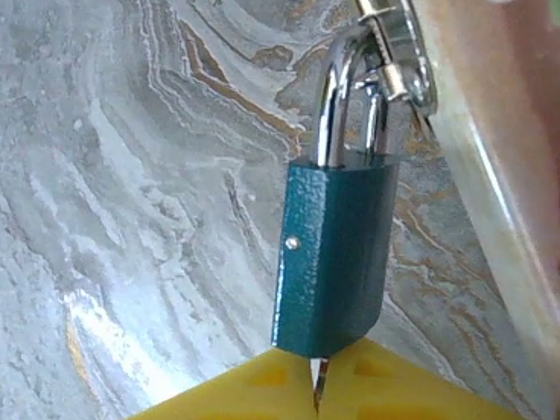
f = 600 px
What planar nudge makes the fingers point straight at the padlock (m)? right: 0.003 m, up: 0.034 m
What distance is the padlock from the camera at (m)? approx. 0.075 m
